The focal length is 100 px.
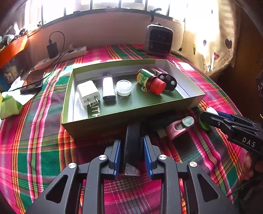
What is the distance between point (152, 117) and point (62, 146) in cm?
13.5

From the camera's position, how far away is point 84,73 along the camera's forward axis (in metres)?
0.198

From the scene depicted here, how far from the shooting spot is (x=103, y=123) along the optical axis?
11.8 centimetres

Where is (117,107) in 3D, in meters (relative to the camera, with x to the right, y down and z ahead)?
(-0.023, -0.007, 0.165)

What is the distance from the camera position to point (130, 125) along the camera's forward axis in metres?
0.115

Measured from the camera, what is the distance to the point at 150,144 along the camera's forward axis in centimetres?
9.8

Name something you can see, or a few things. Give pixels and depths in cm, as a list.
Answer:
- pink gadget (179,127): 12.9 cm
- slim black bar (131,143): 10.2 cm
- green box (102,122): 11.6 cm

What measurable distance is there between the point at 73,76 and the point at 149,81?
157 mm

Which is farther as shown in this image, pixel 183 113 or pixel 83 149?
pixel 183 113

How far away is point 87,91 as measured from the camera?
0.503ft

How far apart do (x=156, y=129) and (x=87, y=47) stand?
522mm

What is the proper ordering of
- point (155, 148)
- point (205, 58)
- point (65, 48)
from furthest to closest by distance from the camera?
1. point (205, 58)
2. point (65, 48)
3. point (155, 148)

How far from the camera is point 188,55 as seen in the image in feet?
1.614

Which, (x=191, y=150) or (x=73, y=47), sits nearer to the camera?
(x=191, y=150)

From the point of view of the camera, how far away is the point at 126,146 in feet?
0.326

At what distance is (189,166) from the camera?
0.061 meters

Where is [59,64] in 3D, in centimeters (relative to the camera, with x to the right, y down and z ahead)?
(-27.7, -18.2, 28.6)

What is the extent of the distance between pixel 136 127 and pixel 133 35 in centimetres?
53.3
